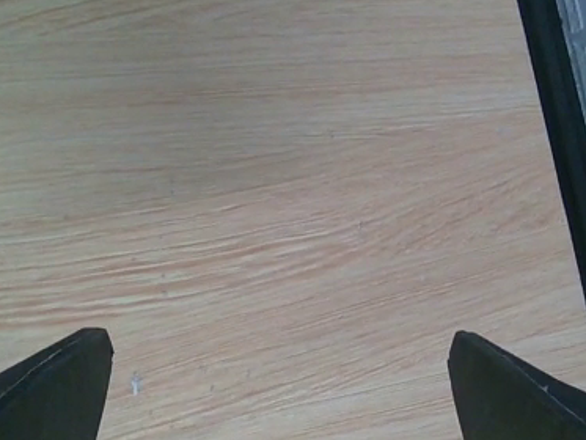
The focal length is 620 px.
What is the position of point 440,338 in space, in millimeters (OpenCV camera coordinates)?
(72, 58, 296)

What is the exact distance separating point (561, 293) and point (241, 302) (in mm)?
170

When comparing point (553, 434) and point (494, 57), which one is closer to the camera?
point (553, 434)

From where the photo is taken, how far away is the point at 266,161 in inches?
11.18

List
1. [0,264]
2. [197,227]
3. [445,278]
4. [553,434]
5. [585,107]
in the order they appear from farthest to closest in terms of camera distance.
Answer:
1. [585,107]
2. [445,278]
3. [197,227]
4. [0,264]
5. [553,434]

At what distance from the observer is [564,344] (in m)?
0.316

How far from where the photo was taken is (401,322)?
29.1cm

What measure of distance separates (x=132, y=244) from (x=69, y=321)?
0.133 ft

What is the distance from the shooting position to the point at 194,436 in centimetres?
25.7

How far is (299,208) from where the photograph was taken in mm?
285

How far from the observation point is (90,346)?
13.3cm

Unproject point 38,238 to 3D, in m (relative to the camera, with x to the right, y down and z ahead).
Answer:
(-0.104, 0.008, 0.252)

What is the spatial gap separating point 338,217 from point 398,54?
0.089 metres

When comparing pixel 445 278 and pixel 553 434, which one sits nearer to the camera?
pixel 553 434

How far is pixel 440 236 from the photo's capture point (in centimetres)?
30.4

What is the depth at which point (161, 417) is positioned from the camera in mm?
255

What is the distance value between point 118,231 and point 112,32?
0.086 m

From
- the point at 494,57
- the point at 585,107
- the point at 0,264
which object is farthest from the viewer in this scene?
the point at 585,107

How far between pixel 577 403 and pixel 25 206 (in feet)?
0.731

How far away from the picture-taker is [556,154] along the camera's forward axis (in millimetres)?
362

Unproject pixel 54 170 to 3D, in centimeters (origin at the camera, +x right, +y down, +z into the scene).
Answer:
(-9.9, -2.0, 25.7)

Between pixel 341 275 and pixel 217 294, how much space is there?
0.192 ft

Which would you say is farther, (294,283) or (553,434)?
(294,283)
